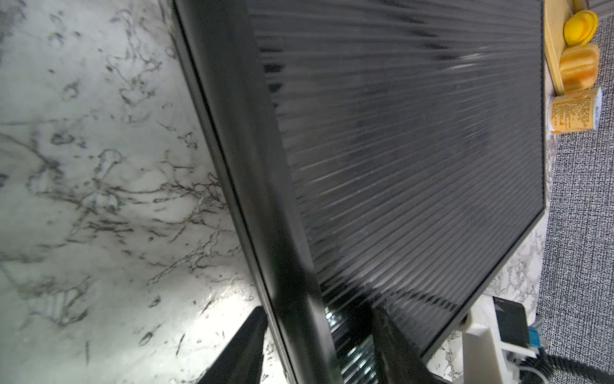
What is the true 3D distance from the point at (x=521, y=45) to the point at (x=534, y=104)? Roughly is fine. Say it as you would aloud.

five centimetres

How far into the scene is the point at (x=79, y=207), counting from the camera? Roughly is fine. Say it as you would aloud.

eight centimetres

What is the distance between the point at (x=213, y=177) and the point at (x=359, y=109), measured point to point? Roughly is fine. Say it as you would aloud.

seven centimetres

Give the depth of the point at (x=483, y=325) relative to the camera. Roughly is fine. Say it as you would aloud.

sixteen centimetres

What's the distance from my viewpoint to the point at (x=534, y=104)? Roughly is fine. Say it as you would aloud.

eighteen centimetres

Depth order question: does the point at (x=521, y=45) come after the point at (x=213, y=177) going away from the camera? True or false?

true

